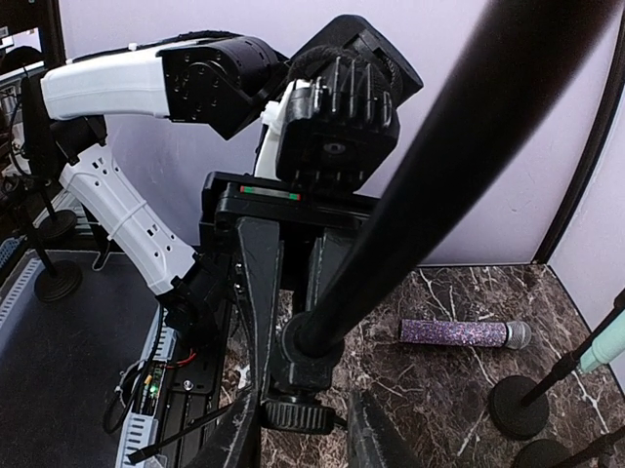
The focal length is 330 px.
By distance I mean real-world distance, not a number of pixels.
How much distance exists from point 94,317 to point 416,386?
538mm

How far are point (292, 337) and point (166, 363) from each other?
43.4 centimetres

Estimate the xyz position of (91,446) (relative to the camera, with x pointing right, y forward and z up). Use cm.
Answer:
(-28.5, 32.4, -28.4)

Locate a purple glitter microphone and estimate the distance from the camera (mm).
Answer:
(464, 333), 472 mm

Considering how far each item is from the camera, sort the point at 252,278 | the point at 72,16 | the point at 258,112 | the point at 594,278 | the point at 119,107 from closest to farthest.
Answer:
1. the point at 252,278
2. the point at 258,112
3. the point at 119,107
4. the point at 72,16
5. the point at 594,278

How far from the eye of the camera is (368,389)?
434 mm

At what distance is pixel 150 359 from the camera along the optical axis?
44.4 cm

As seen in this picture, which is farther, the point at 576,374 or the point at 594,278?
the point at 594,278

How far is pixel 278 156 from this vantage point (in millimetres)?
115

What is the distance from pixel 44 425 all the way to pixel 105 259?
359 millimetres

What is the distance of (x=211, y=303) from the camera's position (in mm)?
407

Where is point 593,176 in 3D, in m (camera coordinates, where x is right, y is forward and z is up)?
(0.625, 0.525, 0.125)

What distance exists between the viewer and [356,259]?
0.058 m

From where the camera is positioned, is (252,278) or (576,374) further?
(576,374)

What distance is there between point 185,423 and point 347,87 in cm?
44.5

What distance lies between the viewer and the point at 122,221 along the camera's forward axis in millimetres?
345

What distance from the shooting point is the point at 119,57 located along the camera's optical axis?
21.4cm

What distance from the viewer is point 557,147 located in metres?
0.526
